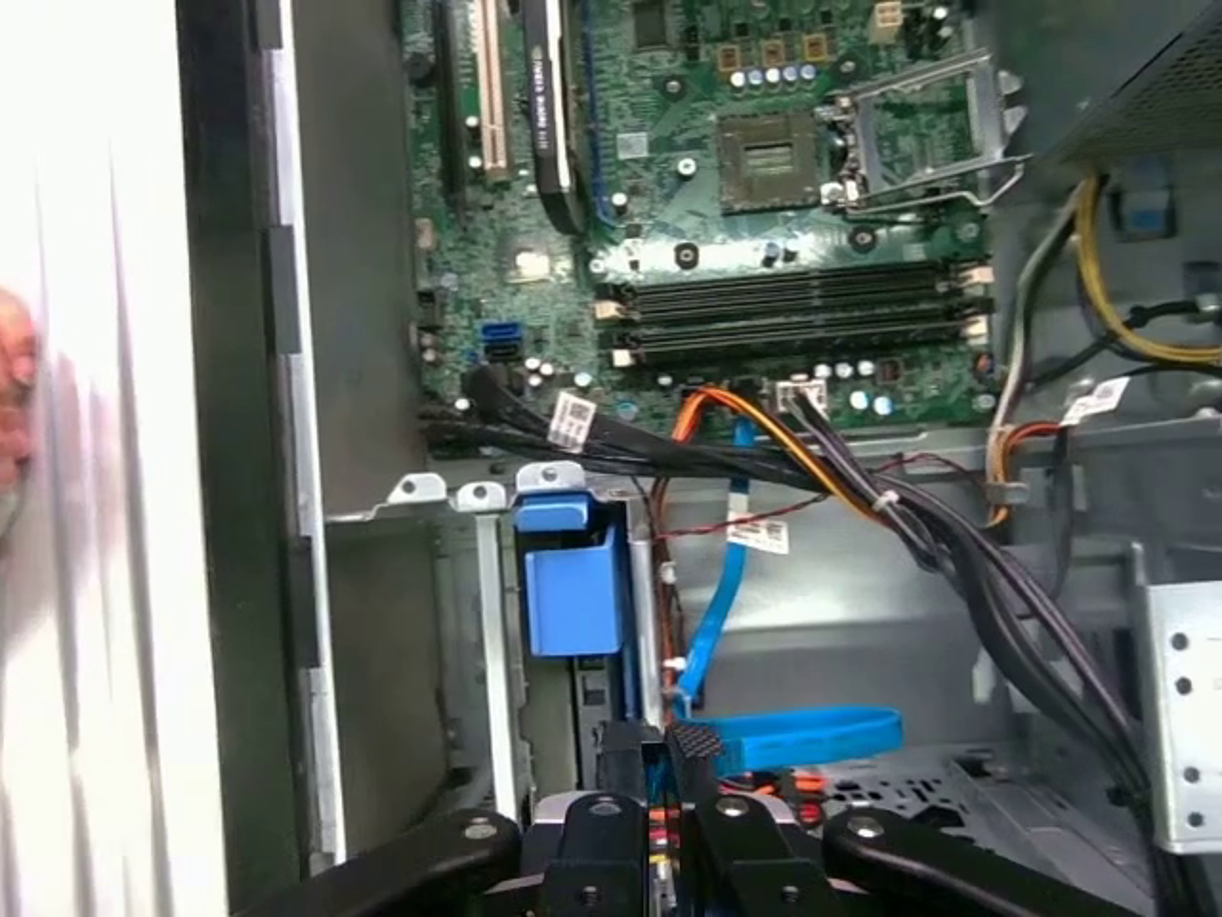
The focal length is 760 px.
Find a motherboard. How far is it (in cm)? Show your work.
Pixel: (673, 195)
Endpoints: (415, 215), (984, 215)
Size in the image = 984 - 415 = 569 px
True size: about 24.6 cm
Distance = focal length * true size / size in the image = 760 * 24.6 / 569 = 32.9 cm
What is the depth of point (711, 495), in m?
0.339
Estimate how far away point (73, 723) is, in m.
0.368
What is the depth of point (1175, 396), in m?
0.315
